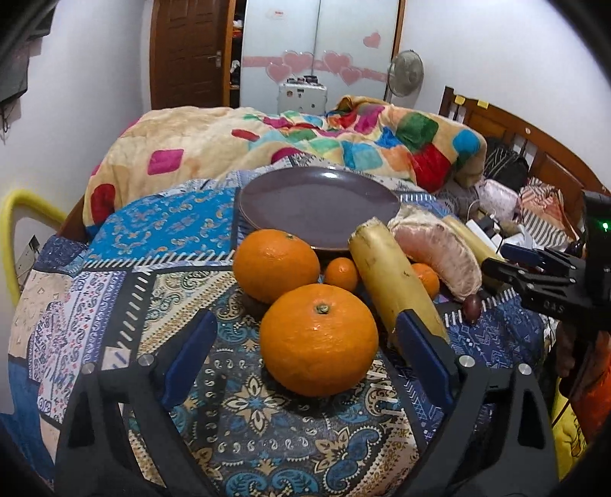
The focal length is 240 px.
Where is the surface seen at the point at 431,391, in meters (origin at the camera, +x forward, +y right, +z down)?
(0.066, 0.047, 0.054)

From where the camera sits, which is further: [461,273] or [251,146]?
[251,146]

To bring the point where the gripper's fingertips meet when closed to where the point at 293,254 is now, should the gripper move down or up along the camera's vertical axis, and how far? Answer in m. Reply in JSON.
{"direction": "up", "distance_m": 0.030}

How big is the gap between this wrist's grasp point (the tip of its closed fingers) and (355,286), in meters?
0.05

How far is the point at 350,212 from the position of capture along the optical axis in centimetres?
27.6

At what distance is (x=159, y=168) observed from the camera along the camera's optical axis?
44.7cm

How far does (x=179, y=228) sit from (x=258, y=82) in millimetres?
1923

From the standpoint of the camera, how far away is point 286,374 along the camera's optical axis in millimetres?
102

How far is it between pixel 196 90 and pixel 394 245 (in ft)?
8.69

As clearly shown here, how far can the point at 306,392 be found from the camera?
0.339ft

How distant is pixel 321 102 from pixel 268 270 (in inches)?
67.49

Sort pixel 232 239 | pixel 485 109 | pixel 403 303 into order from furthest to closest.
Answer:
pixel 485 109, pixel 232 239, pixel 403 303

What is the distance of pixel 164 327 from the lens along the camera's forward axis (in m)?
0.15

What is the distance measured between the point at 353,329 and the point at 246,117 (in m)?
0.86

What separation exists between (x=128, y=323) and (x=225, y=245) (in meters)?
0.12

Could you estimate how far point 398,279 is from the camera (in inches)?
5.68

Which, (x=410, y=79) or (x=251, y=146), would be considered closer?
(x=251, y=146)

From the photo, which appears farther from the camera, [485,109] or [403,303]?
[485,109]

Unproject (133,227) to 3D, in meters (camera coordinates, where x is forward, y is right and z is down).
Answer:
(0.233, -0.215, -0.024)

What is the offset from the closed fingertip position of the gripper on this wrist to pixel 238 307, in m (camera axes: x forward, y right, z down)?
(0.040, -0.051, 0.012)

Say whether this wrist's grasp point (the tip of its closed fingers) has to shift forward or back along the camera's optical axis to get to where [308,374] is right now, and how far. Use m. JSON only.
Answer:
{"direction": "back", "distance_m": 0.033}

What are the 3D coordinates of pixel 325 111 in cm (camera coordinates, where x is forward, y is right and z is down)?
(153.9, 14.3, -100.0)

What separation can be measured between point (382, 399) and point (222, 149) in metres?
0.56

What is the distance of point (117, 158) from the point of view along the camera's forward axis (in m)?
0.45

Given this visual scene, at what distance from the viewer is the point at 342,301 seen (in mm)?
121

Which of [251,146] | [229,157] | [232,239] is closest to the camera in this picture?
[232,239]

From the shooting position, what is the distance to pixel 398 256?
0.15 meters
